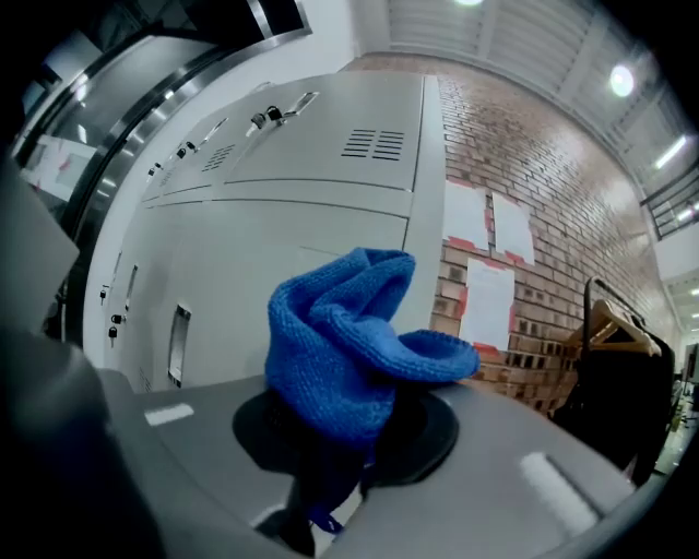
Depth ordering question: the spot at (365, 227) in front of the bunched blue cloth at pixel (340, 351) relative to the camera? no
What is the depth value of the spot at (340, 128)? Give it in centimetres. 18.3 centimetres
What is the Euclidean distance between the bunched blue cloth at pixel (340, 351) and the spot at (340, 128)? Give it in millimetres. 267 millimetres
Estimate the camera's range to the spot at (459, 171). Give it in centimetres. 63.0 centimetres
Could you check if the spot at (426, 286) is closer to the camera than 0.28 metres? yes
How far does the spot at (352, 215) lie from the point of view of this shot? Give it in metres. 0.144 metres
